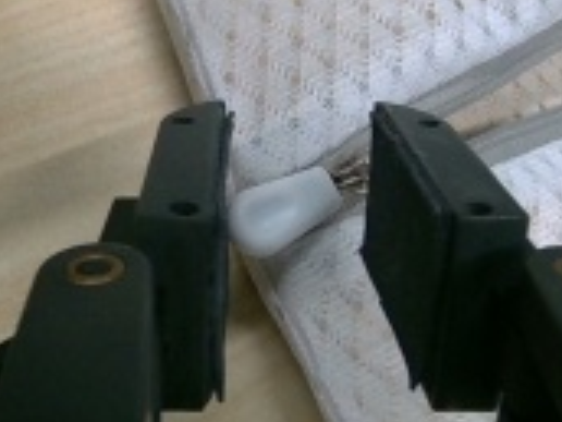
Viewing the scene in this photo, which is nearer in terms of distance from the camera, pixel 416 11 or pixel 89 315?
pixel 89 315

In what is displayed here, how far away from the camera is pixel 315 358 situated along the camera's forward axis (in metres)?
0.121

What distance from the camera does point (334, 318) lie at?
0.110 meters

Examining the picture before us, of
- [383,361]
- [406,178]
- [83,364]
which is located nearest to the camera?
[83,364]

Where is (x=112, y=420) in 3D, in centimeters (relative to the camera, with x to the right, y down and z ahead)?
(-1.3, 1.6, 5.6)

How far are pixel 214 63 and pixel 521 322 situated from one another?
6.4 cm

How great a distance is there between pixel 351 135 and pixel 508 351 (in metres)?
0.048

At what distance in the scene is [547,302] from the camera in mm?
70

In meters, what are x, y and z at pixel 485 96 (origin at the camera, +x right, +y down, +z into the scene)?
(0.040, -0.023, 0.140)

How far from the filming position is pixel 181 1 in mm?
122

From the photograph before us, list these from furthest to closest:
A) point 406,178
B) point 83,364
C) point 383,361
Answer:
point 383,361
point 406,178
point 83,364

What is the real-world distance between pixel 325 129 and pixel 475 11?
0.131 feet

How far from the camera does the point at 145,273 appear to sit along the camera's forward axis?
0.240 ft

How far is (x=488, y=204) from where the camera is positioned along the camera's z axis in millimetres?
80

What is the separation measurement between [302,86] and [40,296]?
0.203 ft

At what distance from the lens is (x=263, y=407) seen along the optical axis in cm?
12.2

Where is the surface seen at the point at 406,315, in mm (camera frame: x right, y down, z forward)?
(15, 13, 89)

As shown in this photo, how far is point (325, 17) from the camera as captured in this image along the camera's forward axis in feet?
0.400

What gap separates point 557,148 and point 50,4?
0.103 m

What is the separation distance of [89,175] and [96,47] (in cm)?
2.5

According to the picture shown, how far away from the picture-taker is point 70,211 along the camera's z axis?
121 millimetres

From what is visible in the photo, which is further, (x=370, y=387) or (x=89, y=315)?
(x=370, y=387)

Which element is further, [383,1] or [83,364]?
[383,1]
